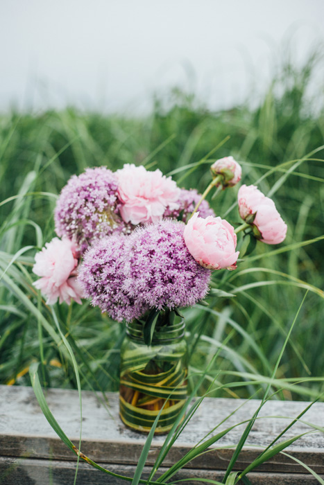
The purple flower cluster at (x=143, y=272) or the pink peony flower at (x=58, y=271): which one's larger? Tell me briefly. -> The purple flower cluster is the larger one.
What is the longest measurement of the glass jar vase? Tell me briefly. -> Best guess, 0.138 m.
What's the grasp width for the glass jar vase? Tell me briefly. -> Just about 0.085 m.
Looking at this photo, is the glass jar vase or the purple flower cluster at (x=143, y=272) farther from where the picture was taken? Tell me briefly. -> The glass jar vase is the farther one.
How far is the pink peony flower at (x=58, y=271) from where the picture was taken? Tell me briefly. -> 0.609 m or so.
